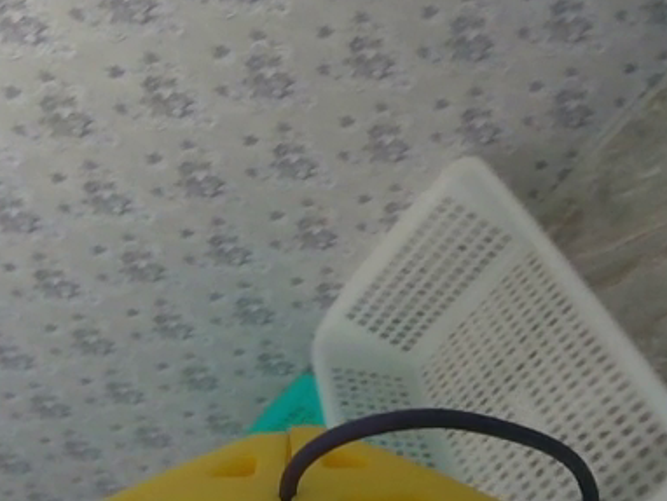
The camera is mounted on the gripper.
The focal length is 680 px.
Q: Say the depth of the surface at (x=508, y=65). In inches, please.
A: 23.5 inches.
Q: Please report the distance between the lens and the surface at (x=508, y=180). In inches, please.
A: 26.6 inches.
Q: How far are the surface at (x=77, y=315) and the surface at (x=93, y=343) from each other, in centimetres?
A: 4.3 centimetres.
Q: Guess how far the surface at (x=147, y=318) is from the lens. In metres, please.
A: 0.705 metres.
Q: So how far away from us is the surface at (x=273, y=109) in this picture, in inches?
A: 22.9 inches.
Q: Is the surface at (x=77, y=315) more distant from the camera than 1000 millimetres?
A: Nope.
